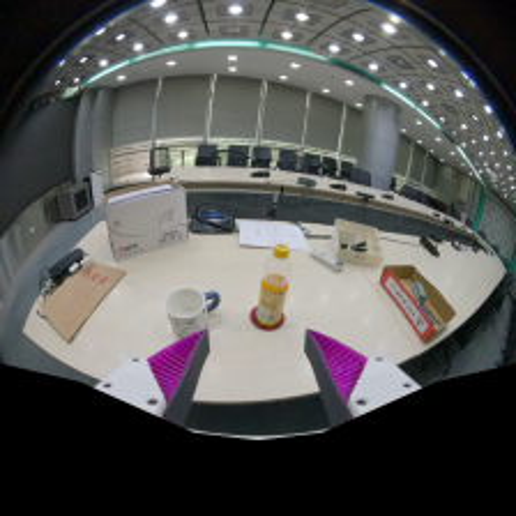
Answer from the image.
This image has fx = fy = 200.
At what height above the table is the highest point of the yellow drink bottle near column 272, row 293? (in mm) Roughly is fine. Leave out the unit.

213

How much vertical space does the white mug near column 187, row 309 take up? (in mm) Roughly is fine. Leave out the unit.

83

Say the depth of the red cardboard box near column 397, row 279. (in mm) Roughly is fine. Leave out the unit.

590

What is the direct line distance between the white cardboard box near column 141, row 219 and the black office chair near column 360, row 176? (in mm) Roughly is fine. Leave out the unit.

3739

